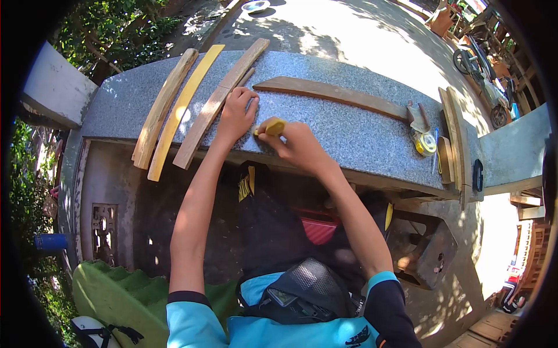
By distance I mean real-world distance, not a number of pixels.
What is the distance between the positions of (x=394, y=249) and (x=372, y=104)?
1048 mm

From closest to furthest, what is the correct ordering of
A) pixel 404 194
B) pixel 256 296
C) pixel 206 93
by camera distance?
1. pixel 256 296
2. pixel 206 93
3. pixel 404 194

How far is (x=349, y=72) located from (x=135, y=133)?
2.052 ft

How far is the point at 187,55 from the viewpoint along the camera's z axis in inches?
14.75

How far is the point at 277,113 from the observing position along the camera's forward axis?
36.7cm

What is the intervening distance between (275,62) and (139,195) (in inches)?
49.11

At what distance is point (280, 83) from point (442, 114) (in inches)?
21.09

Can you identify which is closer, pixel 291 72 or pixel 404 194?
pixel 291 72

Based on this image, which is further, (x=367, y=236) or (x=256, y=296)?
(x=256, y=296)

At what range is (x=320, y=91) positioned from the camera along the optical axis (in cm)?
36.1

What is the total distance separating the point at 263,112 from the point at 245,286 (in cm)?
42.0

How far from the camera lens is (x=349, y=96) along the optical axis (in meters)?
0.360

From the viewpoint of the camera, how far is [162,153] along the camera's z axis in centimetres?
35.2

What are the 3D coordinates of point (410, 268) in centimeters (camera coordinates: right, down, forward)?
(52.1, 36.0, 51.8)

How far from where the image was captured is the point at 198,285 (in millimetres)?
182

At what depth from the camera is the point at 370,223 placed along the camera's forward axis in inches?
9.96

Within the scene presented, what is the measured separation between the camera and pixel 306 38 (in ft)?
5.058

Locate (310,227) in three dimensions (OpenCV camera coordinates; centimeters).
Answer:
(7.9, 13.7, 49.1)

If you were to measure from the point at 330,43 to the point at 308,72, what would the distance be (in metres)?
1.763

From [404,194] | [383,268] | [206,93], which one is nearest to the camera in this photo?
[383,268]

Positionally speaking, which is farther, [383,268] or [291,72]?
[291,72]

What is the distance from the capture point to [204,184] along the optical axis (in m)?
0.262

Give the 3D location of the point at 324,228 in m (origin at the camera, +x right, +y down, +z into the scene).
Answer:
(0.118, 0.139, 0.484)
